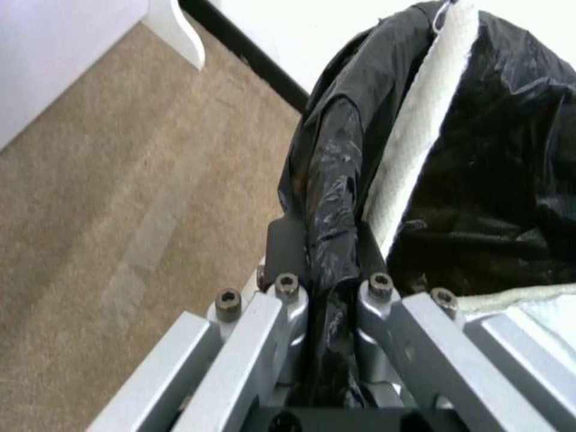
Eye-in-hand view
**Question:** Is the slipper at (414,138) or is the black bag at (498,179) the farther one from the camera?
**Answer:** The black bag

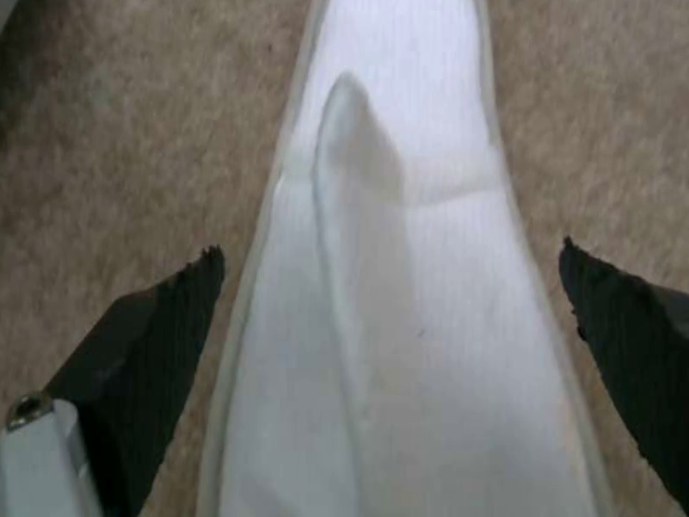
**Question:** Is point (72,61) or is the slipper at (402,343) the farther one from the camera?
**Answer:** Point (72,61)

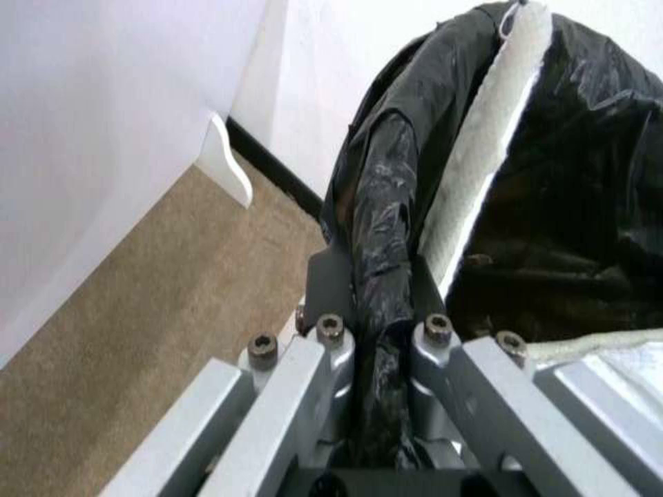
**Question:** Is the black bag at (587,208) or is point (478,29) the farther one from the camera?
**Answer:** The black bag at (587,208)

